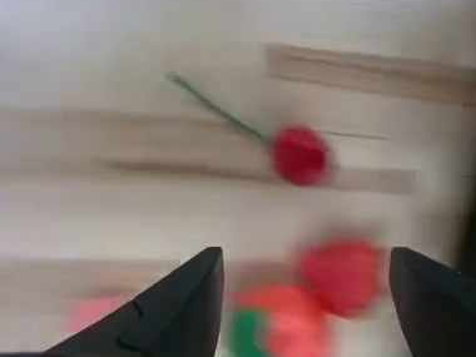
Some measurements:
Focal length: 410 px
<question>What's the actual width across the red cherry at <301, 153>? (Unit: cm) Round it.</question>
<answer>2 cm</answer>
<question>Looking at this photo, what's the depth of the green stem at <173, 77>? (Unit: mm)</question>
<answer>141 mm</answer>
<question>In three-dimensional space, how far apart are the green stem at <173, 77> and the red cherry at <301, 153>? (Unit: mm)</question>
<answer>53 mm</answer>
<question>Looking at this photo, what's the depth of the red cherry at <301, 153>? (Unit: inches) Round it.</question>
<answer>6 in</answer>
